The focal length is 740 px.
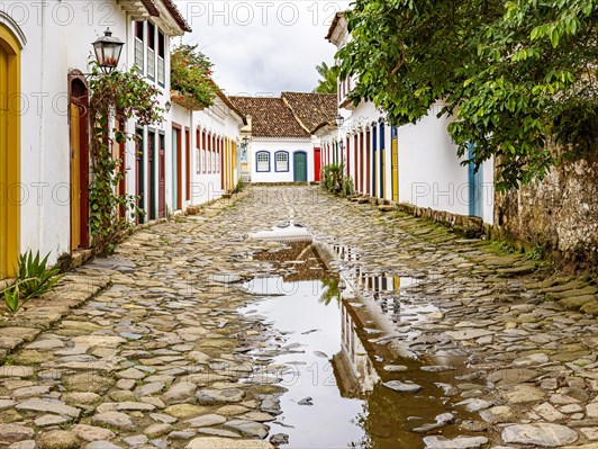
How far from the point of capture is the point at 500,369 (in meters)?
5.51

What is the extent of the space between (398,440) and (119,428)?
1.60m

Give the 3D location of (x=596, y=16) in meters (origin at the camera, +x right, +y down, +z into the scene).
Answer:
(2.35, -1.65, 5.83)

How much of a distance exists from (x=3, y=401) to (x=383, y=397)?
7.97 feet

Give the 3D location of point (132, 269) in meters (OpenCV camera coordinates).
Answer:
(-2.34, 0.63, 10.28)

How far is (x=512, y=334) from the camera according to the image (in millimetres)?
6537

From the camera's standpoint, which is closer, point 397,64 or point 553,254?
point 397,64

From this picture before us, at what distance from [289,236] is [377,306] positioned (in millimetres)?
7859

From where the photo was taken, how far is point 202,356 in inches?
234

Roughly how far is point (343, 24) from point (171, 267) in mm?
19352

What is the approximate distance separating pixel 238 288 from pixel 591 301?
13.6 ft

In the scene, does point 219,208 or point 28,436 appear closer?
point 28,436

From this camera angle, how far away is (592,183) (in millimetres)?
8440

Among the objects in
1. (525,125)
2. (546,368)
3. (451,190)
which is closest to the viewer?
(546,368)

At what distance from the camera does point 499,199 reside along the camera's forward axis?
38.7ft

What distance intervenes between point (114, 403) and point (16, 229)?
13.3 feet

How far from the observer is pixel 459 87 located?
734 centimetres

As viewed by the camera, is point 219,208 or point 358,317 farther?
point 219,208

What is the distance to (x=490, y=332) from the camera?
262 inches

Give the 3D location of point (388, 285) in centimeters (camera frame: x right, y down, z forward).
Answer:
(114, 77, 935)

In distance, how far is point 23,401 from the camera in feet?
15.2

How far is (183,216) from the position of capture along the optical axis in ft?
64.4

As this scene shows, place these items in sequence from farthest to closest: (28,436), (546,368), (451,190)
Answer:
1. (451,190)
2. (546,368)
3. (28,436)
